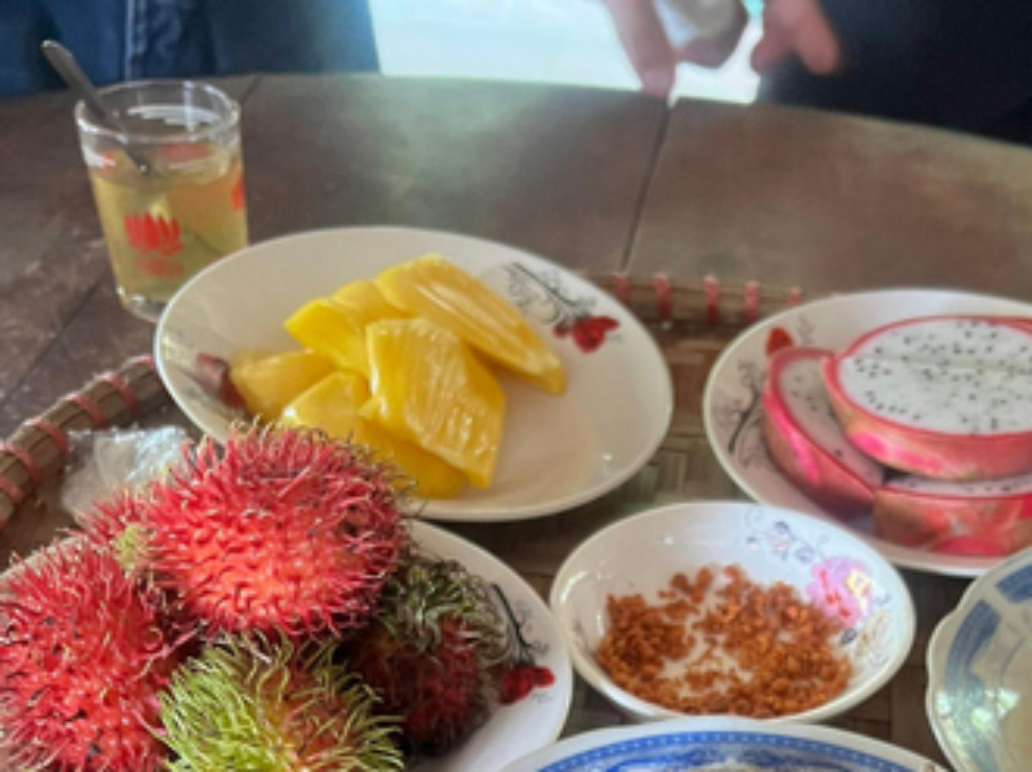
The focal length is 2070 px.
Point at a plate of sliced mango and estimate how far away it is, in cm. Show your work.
Location: (426, 367)
Opposite edges: (170, 310), (670, 417)
Span in pixels = sqrt((670 - 170)^2 + (417 - 310)^2) = 511 px
Real span ≈ 17.6 cm
Depth = focal length * real span / span in pixels = 2070 * 17.6 / 511 = 71.3 cm
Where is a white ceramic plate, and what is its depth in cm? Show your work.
Location: (533, 429)
Opposite edges: (189, 285), (670, 417)
Span in pixels = sqrt((670 - 189)^2 + (417 - 285)^2) = 499 px
Real span ≈ 17.6 cm
Depth = focal length * real span / span in pixels = 2070 * 17.6 / 499 = 73.0 cm
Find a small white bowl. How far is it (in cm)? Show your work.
Location: (761, 564)
Opposite edges: (558, 573), (911, 601)
Span in pixels = sqrt((911 - 558)^2 + (601 - 573)^2) = 354 px
Real span ≈ 11.4 cm
Depth = focal length * real span / span in pixels = 2070 * 11.4 / 354 = 66.7 cm
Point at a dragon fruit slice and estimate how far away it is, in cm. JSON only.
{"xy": [971, 395], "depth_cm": 70.1}
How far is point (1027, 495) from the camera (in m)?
0.669
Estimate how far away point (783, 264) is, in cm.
85.7
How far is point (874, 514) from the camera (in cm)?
68.4
